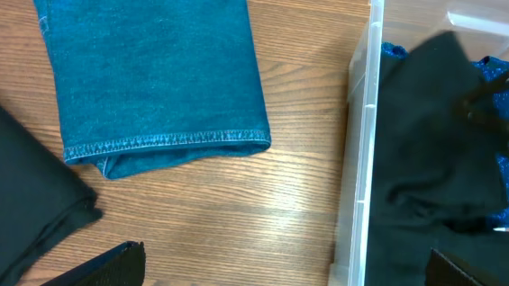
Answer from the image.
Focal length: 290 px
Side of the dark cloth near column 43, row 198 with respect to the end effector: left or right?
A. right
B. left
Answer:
B
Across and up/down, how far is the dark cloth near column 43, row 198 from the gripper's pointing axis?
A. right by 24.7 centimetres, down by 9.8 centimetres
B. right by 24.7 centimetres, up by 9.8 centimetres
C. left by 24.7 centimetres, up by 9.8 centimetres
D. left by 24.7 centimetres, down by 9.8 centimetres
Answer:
D
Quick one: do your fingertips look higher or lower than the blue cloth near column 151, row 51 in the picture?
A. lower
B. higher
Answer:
A
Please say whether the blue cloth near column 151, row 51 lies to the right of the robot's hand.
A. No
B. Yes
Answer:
A
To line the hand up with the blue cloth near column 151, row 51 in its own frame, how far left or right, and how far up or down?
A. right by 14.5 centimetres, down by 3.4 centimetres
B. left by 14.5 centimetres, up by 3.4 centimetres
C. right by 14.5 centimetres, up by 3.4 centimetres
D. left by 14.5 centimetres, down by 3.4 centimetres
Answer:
B
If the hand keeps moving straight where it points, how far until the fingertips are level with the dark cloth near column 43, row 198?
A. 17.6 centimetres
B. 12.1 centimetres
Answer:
A
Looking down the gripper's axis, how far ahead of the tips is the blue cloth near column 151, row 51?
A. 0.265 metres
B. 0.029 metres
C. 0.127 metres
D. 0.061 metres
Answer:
A
